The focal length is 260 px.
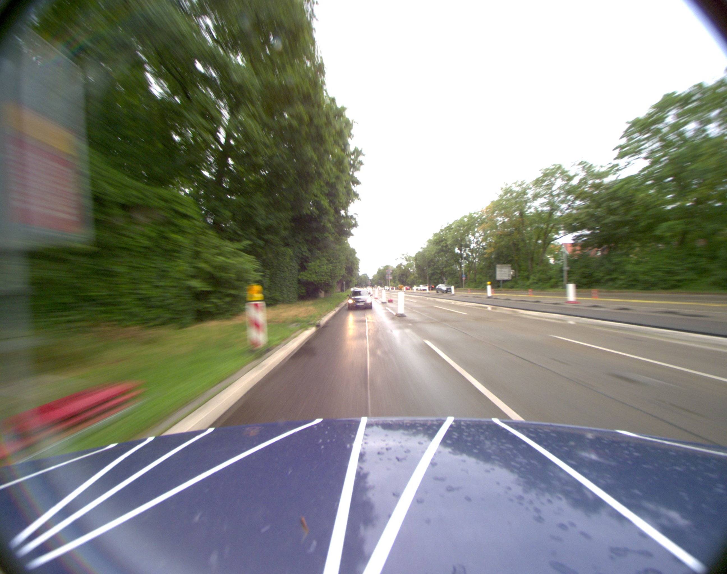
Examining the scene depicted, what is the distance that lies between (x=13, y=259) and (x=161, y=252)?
732cm

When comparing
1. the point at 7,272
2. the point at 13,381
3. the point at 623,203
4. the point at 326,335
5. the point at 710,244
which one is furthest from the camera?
the point at 623,203

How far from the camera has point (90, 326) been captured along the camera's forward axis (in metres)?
7.16

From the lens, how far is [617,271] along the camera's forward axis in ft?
83.2

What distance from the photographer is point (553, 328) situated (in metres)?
8.48

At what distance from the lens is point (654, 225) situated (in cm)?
2368

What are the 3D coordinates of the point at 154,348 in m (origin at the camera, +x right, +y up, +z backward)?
(-5.31, -1.47, -6.45)

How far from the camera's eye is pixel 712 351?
18.9 feet

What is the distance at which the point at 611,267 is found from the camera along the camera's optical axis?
2540 centimetres

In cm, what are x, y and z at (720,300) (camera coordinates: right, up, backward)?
(2119, -63, -1521)

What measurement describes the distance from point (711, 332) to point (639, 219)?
78.6 ft

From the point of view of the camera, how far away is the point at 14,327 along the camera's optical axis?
18.6 feet

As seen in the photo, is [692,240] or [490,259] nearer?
[692,240]

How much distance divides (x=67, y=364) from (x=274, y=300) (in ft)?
45.9

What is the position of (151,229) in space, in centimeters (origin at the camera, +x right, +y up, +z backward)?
(-680, 192, -813)

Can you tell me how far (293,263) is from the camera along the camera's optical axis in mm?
20016

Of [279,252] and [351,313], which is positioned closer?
[351,313]

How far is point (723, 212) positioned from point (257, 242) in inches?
1409

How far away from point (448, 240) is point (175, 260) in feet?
176

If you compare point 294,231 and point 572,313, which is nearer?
point 572,313

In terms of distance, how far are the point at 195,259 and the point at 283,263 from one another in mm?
9057

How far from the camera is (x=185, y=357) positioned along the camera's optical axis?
5881 mm

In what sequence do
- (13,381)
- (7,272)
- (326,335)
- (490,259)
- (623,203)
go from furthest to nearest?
(490,259), (623,203), (326,335), (7,272), (13,381)
